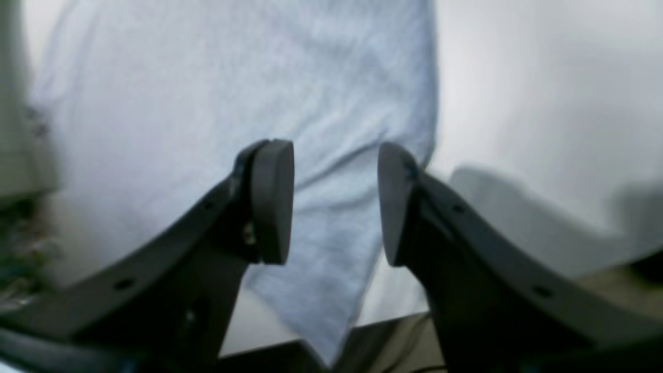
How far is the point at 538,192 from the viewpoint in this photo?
0.147 m

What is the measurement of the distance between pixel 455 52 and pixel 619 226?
0.390 feet

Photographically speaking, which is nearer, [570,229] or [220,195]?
[220,195]

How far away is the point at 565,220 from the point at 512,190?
28 millimetres

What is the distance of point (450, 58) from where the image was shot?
0.159 m

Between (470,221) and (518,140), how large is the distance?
0.345 ft

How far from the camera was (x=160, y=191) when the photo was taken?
0.347 metres

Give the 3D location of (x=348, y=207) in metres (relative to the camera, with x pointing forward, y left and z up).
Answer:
(0.210, -0.012, -0.015)

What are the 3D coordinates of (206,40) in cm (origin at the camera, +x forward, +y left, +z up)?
(25.6, 11.3, 13.2)

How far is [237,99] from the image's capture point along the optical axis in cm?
24.9

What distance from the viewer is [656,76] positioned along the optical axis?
4.72 inches

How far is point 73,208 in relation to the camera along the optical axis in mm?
531

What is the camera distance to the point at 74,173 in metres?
0.485

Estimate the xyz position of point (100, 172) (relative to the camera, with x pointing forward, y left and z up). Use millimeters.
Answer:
(429, 351, 22)

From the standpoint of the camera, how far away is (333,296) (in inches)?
9.14

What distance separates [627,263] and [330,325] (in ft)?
0.645

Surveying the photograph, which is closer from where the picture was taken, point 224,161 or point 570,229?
point 570,229

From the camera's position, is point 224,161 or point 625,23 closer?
point 625,23

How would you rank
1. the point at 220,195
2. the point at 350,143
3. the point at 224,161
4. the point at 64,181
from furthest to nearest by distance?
the point at 64,181, the point at 224,161, the point at 350,143, the point at 220,195

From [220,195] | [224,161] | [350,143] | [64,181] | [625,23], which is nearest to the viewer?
[220,195]

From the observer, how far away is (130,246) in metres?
0.428

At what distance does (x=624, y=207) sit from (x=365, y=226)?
13.6 cm
